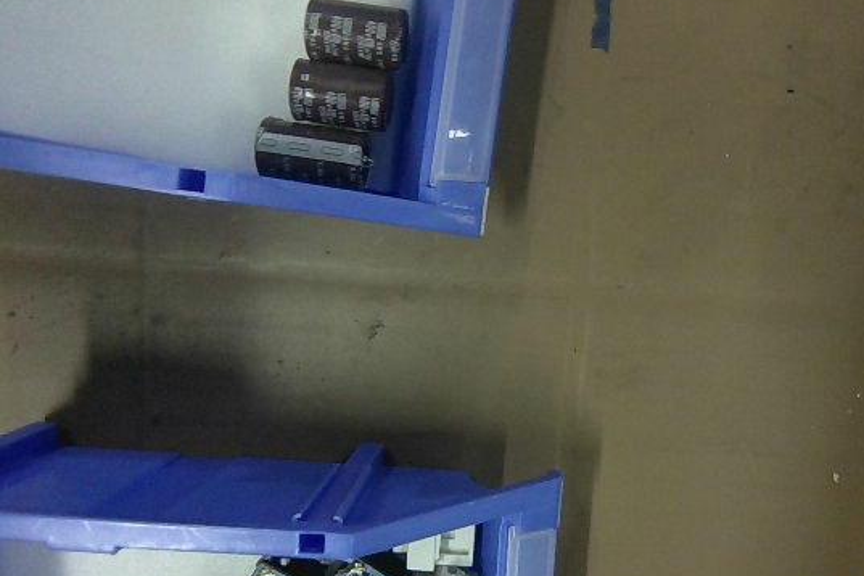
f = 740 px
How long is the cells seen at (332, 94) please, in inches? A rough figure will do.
Somewhere around 2 inches.

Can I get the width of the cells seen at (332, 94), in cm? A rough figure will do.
Probably around 3 centimeters.

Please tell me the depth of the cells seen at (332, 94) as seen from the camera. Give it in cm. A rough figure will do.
I'd estimate 37 centimeters.

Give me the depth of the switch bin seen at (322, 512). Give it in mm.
It's about 333 millimeters away.

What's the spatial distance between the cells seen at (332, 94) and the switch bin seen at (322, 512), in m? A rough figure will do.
Straight line: 0.20 meters.

